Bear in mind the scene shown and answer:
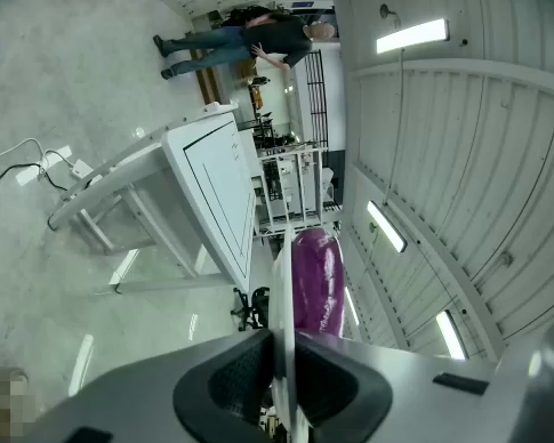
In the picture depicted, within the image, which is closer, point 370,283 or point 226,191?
point 226,191

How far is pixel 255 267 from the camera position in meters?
3.662

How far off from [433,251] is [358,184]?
269.8cm

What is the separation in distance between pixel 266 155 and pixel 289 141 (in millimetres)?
3406

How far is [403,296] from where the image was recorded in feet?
8.225

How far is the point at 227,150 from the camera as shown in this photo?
0.730m

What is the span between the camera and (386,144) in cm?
259.8

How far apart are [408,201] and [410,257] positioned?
0.892 m

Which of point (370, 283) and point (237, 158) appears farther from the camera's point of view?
point (370, 283)

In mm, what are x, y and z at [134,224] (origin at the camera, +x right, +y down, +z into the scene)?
(-884, -9, 892)

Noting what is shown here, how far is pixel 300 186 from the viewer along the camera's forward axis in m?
3.764

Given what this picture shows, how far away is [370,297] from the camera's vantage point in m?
3.820

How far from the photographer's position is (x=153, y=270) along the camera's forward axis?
1.057m

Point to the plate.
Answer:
(280,282)

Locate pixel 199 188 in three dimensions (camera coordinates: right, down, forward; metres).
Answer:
(-0.193, -0.085, 0.412)

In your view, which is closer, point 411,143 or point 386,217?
point 411,143

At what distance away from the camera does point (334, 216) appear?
15.224 feet

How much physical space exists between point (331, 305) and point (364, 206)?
426.7 centimetres
